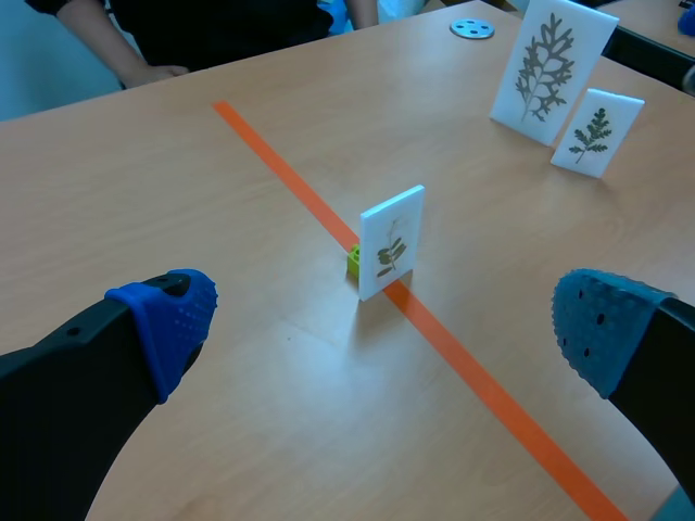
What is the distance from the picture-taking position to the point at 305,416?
304mm

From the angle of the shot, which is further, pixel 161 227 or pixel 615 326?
pixel 161 227

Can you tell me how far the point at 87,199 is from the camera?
1.417 feet

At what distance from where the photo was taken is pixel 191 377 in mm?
318

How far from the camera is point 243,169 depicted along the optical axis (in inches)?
18.47

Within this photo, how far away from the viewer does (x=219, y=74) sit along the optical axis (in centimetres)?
59.7

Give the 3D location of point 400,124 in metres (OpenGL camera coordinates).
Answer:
(0.062, 0.184, -0.540)

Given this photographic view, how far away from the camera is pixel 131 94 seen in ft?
1.82

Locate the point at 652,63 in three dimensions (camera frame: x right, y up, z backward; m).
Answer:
(0.531, 0.365, -0.747)

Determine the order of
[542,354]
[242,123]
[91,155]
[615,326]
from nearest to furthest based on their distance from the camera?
1. [615,326]
2. [542,354]
3. [91,155]
4. [242,123]

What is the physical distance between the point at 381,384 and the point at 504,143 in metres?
0.36

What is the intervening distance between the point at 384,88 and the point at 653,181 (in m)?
0.35

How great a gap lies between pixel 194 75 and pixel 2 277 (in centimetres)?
36.7

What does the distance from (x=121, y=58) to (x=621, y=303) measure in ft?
3.32

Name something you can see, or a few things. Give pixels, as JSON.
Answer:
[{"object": "green block", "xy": [354, 261]}]

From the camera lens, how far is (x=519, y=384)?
325mm

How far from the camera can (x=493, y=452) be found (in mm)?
293

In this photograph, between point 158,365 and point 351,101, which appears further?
point 351,101
